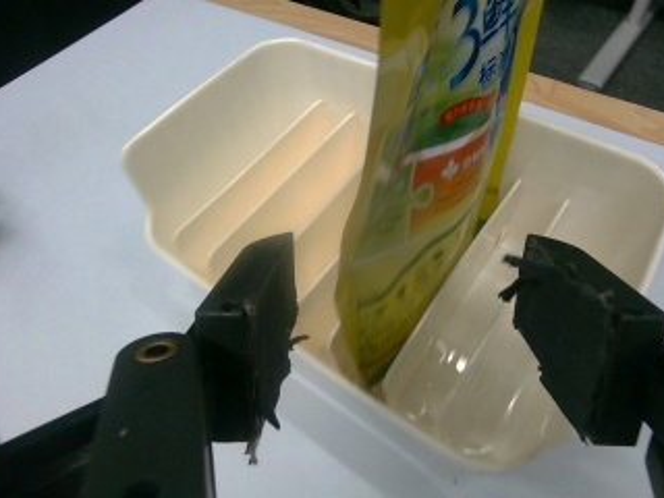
For pixel (86, 212) and pixel (488, 289), which is farther from the camera?
Answer: Pixel (86, 212)
distance from camera to pixel (40, 283)?
Answer: 30.8 centimetres
Nearer to camera: the tray at (194, 146), or pixel (36, 137)?
Answer: The tray at (194, 146)
